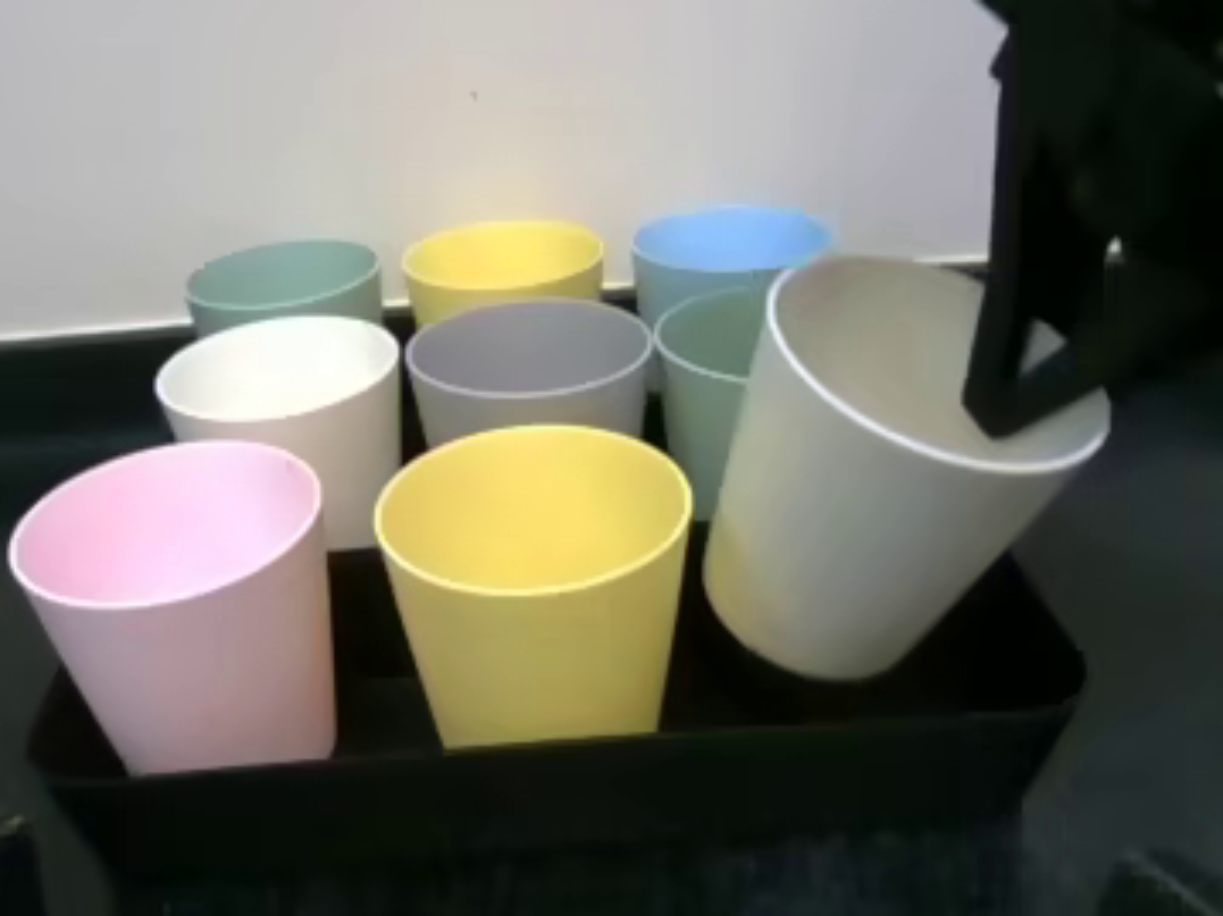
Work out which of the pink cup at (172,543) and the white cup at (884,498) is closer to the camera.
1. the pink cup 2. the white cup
2. the white cup
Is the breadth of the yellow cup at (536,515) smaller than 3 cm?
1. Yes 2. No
2. No
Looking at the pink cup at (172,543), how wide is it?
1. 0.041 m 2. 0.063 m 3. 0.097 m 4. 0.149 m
2. 0.063 m
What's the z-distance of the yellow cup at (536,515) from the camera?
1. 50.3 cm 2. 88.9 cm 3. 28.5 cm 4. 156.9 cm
3. 28.5 cm
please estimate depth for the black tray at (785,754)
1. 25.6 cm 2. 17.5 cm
1. 25.6 cm
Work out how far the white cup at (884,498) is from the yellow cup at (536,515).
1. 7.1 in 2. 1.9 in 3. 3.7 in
3. 3.7 in
